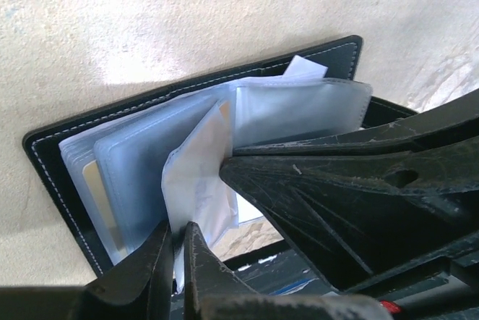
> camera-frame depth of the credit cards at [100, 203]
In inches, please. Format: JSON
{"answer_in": 4.9}
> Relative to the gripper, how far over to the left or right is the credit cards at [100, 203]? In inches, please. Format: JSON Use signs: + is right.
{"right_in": -1.2}
